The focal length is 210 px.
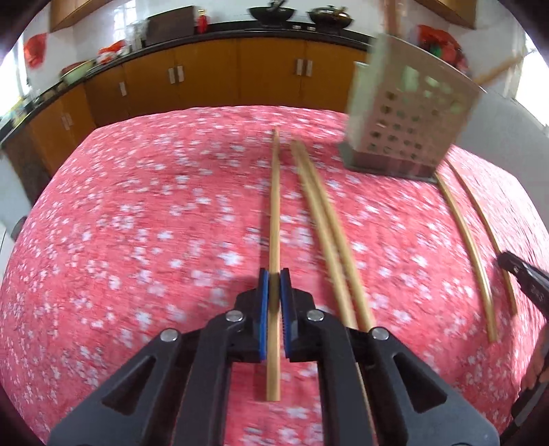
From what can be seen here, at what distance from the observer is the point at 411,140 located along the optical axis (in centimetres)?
16.8

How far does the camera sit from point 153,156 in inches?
8.22

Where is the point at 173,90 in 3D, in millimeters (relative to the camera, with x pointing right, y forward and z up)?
(-623, 1004, 829)

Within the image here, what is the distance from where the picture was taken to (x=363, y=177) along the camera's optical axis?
0.20 meters

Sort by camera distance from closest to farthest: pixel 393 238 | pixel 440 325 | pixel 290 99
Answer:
pixel 440 325
pixel 393 238
pixel 290 99

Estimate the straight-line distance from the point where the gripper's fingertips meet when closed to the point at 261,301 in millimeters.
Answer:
47

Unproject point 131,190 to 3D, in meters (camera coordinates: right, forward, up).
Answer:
(-0.142, 0.175, 0.034)

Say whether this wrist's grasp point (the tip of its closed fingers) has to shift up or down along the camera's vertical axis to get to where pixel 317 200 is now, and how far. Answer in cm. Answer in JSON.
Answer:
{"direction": "up", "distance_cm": 5.4}

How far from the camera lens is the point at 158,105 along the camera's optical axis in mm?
1067

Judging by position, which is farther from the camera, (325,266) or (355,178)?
(355,178)

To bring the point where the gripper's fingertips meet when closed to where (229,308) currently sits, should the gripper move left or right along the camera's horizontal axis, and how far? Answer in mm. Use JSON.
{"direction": "left", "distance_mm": 26}

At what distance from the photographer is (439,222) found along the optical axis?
168 mm

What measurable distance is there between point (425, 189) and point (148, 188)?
29.9 cm

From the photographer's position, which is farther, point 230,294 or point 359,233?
point 359,233

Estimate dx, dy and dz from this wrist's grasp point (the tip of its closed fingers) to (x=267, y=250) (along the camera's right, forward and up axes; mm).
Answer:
(-4, 13, 17)

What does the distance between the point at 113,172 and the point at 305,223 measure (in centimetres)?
22.7

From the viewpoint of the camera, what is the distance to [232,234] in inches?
5.91

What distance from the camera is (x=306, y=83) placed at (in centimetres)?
106.4

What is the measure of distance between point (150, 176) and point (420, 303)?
26.8 centimetres

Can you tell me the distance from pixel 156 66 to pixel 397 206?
1406 millimetres

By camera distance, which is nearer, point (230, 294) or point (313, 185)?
point (230, 294)

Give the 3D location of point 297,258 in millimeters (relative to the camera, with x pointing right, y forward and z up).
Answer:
(16, 141, -23)

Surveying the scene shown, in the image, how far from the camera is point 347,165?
205mm

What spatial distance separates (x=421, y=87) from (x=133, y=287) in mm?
276

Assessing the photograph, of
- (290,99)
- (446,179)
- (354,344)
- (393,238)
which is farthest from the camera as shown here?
(290,99)

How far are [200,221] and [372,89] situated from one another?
0.18 m

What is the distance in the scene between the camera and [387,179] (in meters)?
0.20
